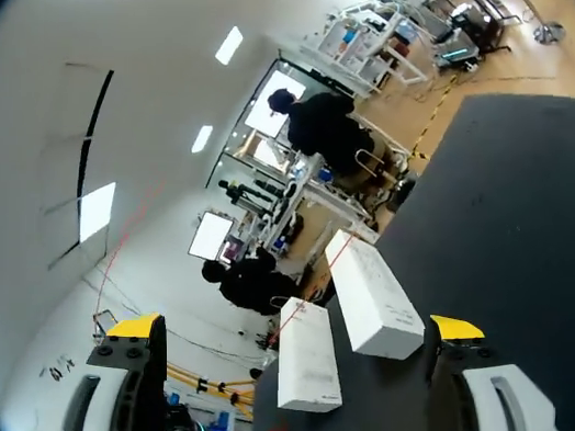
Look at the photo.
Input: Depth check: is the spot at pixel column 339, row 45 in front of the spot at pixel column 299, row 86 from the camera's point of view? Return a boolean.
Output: false
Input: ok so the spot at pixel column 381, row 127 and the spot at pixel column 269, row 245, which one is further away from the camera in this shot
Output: The spot at pixel column 381, row 127 is deeper.
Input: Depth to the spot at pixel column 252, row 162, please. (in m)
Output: Close to 6.02 meters.
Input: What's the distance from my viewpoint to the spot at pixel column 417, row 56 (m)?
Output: It's roughly 2.63 meters from the lens.
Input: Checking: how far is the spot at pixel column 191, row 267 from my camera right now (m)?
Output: That's 3.43 meters.
